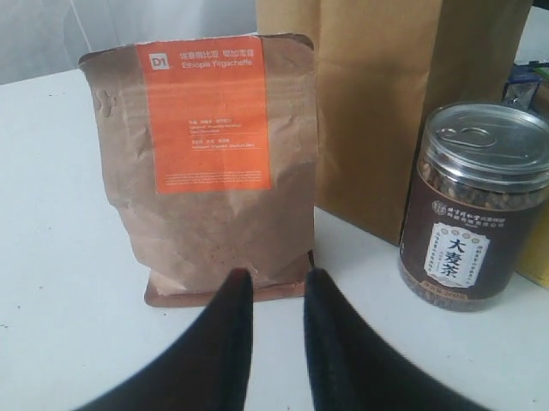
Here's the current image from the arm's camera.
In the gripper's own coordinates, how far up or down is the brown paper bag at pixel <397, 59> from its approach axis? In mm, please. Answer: 54 mm up
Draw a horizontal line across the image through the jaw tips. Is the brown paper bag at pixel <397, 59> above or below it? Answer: Above
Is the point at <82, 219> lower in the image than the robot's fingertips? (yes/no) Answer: No
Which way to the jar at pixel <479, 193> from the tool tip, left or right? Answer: Right
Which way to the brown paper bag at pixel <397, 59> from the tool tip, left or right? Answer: Right
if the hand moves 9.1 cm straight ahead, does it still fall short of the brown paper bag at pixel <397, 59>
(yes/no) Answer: Yes
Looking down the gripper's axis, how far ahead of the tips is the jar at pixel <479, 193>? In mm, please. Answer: 109 mm
